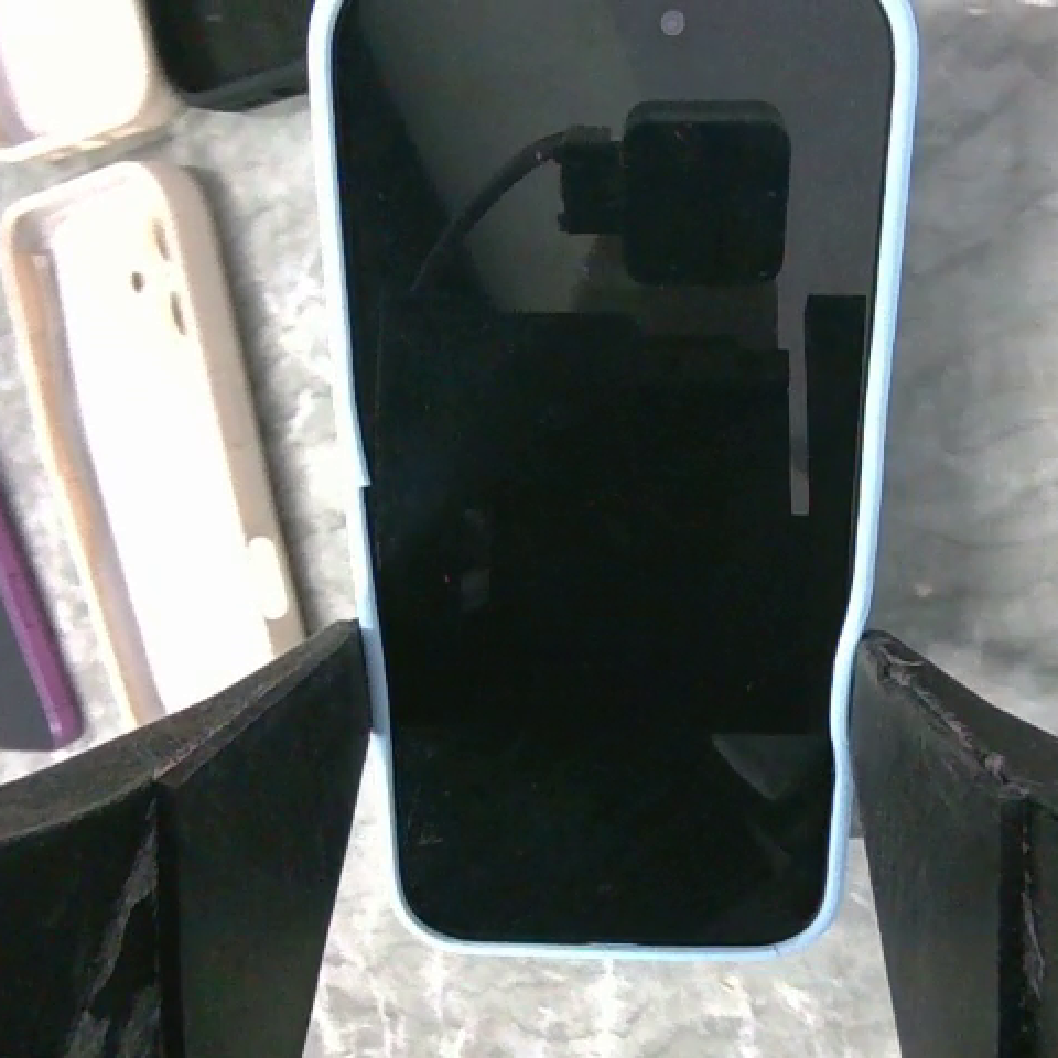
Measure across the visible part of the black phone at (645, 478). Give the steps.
Actual size ≈ 7.1 cm
Edges: (366, 478), (878, 478)
Size in pixels = 878 - 366 = 512 px
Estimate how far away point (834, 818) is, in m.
0.147
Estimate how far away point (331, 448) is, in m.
0.217
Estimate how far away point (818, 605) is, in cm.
13.6
